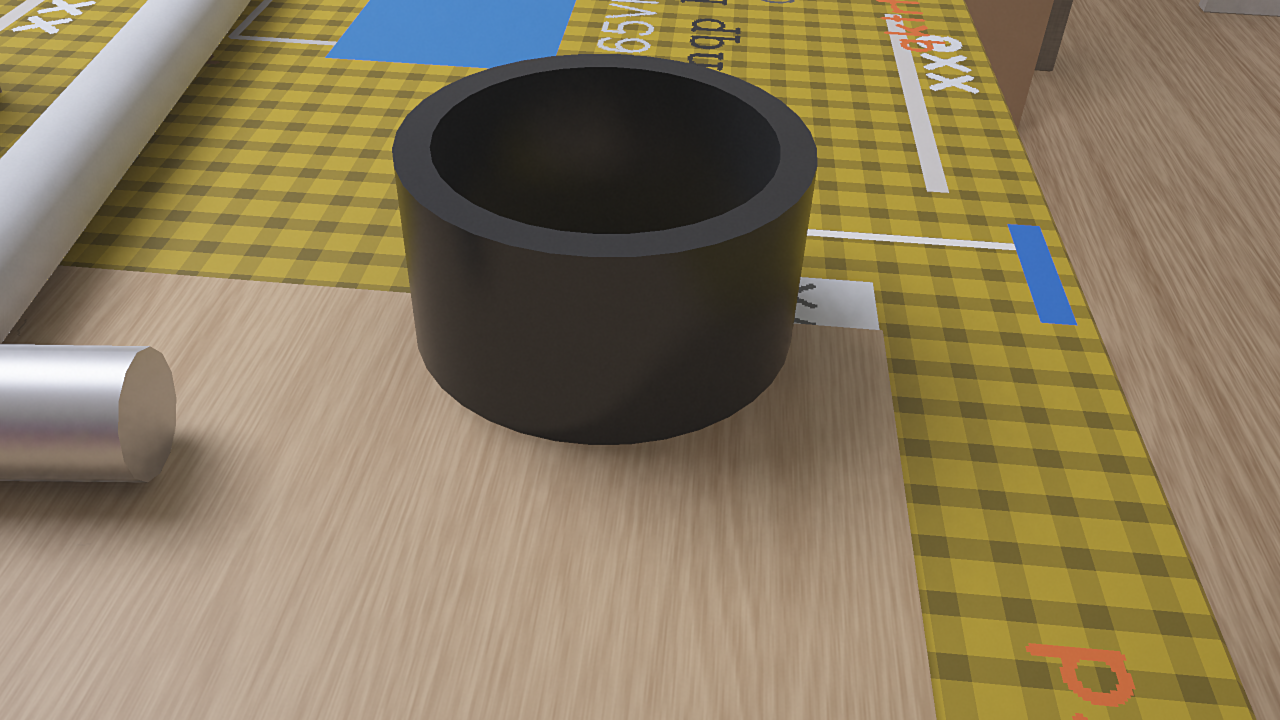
(1) Depth to pixel <514, 556>, please. In inches, please. Roughly is fine.
Solution: 8 inches or so.
(2) I need the actual distance from pixel <570, 274> to pixel <514, 556>, not the on-screen one. In inches, please. Roughly is fine.
Solution: About 2 inches, straight-line.
(3) Checking: how far is pixel <570, 274> from my camera right now? In inches, please. Roughly is fine.
Solution: Its depth is about 8 inches.
(4) What's the distance to pixel <424, 259> from the camera position? In inches, please. Roughly is fine.
Solution: 9 inches or so.
(5) Which is at a greater distance from the camera, pixel <979, 77> or pixel <447, 493>?
Solution: Probably pixel <979, 77>.
(6) Not the pixel distance, the real one: how far is pixel <838, 584> from pixel <424, 259>? In inches, please. Roughly is fine.
Solution: Just about 4 inches.
(7) How far from pixel <402, 546> is pixel <979, 77>? In inches, please. Roughly is fine.
Solution: They're about 11 inches apart.
